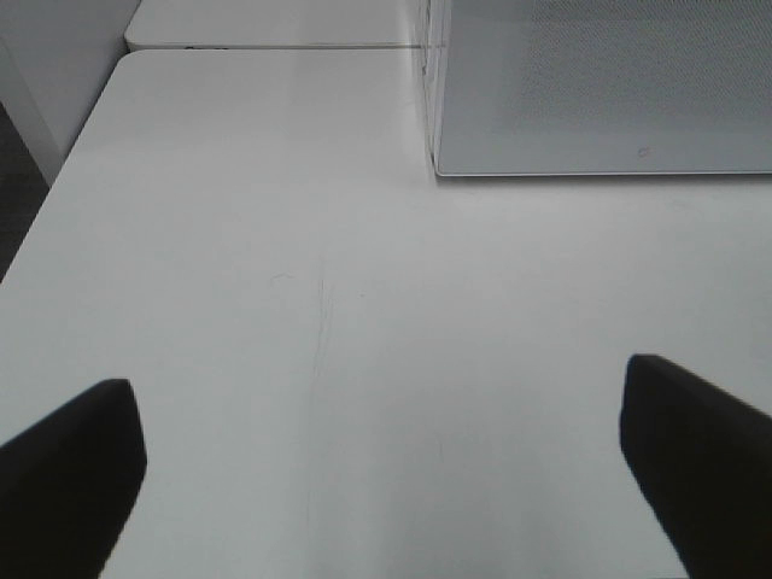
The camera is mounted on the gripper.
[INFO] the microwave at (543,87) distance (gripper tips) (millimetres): 400
